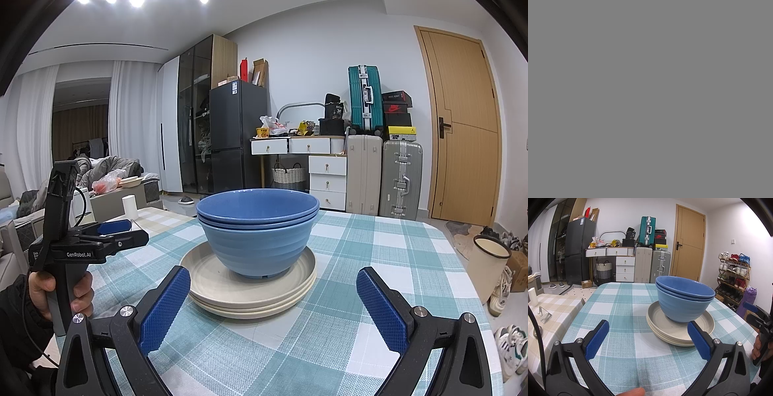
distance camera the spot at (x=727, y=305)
About 1.5 m
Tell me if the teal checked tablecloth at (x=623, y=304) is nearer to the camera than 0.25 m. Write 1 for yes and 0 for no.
0
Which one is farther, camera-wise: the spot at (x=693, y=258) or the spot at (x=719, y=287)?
The spot at (x=693, y=258)
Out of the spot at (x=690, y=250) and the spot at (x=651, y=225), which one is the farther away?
The spot at (x=690, y=250)
